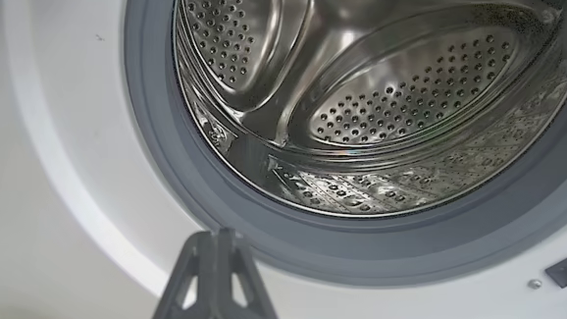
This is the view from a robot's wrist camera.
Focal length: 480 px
I need to know: is the spot at pixel (300, 258) nearer the camera than the spot at pixel (437, 79) is? Reply YES or NO.
=> YES
I need to know: is the spot at pixel (103, 259) nearer the camera than the spot at pixel (238, 18) is? Reply YES or NO.
=> YES
I need to know: is the spot at pixel (448, 79) nearer the camera than the spot at pixel (293, 258) is? Reply YES or NO.
=> NO
Quick sanity check: the spot at pixel (395, 121) more than 50 centimeters out from the camera? Reply YES or NO.
=> YES
What distance is there between the spot at pixel (238, 18) and the spot at pixel (293, 258) (cm)?
=> 42.0
